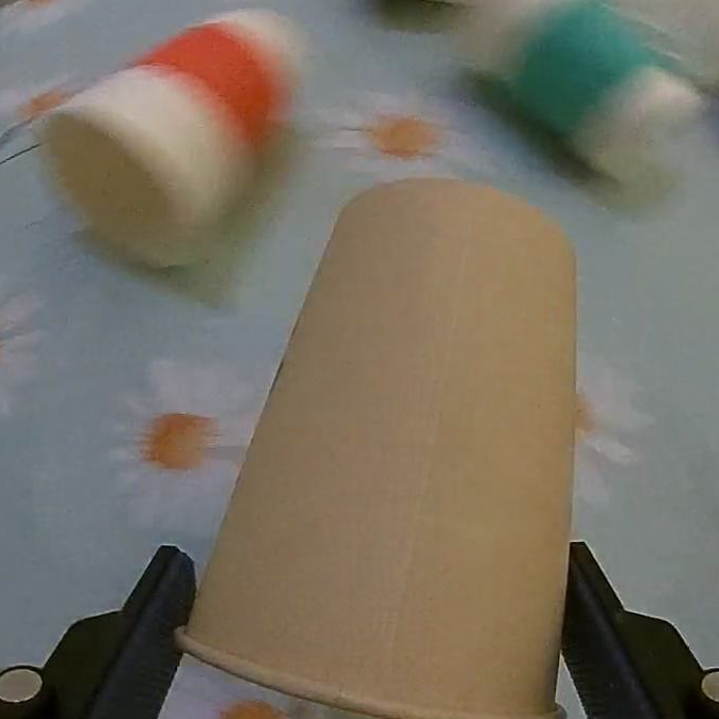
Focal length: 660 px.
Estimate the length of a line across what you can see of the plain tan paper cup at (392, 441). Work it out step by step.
Real span ≈ 5.0 cm
Edge pixels: (263, 410), (572, 486)
Span in the image = √((572 - 263)² + (486 - 410)²) = 318 px
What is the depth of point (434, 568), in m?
0.084
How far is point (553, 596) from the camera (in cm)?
9.3
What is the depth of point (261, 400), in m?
0.225
